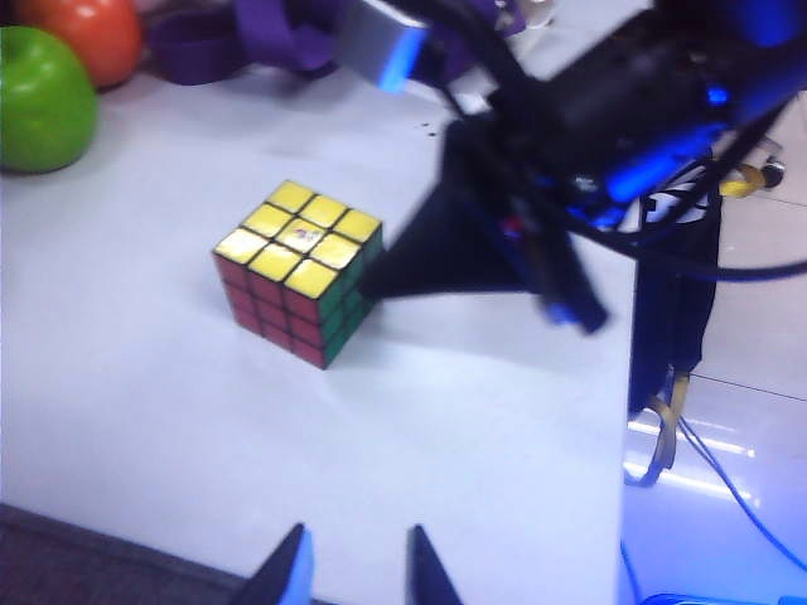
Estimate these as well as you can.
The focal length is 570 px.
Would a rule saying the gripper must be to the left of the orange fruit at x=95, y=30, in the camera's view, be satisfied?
no
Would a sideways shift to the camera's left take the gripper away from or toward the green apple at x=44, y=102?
toward
